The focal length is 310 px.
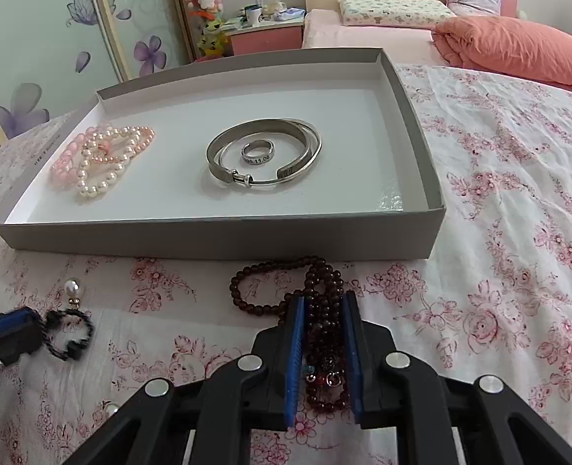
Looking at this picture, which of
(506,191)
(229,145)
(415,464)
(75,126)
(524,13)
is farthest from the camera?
(524,13)

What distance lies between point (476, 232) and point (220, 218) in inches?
5.08

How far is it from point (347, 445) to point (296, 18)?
6.516 feet

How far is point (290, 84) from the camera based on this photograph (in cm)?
26.6

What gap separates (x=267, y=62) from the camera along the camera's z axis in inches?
10.38

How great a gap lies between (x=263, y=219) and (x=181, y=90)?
0.801 feet

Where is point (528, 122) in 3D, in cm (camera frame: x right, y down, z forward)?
(21.7, -10.2, 20.0)

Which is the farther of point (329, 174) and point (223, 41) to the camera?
point (223, 41)

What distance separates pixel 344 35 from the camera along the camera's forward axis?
1.235 metres

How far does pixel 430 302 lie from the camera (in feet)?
0.404

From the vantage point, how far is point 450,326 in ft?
0.374

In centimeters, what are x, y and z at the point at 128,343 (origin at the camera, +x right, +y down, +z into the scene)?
(-8.1, 5.5, 13.3)

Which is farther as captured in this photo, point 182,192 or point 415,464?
point 182,192

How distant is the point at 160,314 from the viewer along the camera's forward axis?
0.141 meters

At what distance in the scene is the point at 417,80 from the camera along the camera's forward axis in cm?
26.0

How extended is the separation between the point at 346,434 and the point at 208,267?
102 millimetres

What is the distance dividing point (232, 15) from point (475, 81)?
210.3cm

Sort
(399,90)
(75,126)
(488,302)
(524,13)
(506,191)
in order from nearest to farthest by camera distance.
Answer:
(488,302) < (506,191) < (399,90) < (75,126) < (524,13)

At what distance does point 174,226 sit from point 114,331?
2.70 inches

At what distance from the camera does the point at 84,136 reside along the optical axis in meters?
0.274

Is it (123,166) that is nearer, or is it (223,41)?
(123,166)

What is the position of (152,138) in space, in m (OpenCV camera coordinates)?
(-0.122, -0.082, 0.247)

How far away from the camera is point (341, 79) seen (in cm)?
25.8
